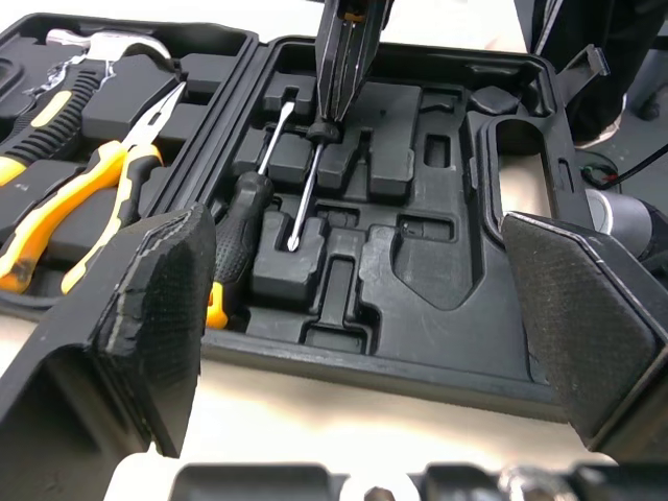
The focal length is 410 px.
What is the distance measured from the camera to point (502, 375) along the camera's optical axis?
5.90 inches

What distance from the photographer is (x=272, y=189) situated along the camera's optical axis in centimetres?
21.6

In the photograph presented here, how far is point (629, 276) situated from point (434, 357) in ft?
0.322

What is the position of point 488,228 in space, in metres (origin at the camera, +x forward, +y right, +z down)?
(0.190, 0.072, -0.010)

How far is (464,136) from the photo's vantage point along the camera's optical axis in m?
0.243

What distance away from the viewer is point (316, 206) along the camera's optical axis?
219 mm

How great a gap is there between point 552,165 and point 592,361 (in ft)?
0.558

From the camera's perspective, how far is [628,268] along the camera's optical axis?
0.068 metres

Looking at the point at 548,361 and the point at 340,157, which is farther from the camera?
the point at 340,157

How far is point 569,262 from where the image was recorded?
7.5cm

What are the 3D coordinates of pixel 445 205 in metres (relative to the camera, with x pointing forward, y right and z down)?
(0.218, 0.059, -0.023)

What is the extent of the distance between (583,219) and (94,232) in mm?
233

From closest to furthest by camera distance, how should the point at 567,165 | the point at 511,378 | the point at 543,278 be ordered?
the point at 543,278 → the point at 511,378 → the point at 567,165

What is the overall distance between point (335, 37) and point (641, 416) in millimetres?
206

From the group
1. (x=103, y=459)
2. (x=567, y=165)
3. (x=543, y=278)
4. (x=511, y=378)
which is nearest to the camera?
(x=103, y=459)

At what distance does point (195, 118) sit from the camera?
244 mm

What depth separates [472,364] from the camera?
0.504 feet

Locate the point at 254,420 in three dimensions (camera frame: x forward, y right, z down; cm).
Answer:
(16.0, -3.1, 6.7)

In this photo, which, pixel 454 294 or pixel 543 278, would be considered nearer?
pixel 543 278

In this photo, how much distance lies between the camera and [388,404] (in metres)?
0.161

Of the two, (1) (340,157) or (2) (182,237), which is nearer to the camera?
(2) (182,237)

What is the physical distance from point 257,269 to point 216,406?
0.059 meters

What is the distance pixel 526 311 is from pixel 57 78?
0.309 metres
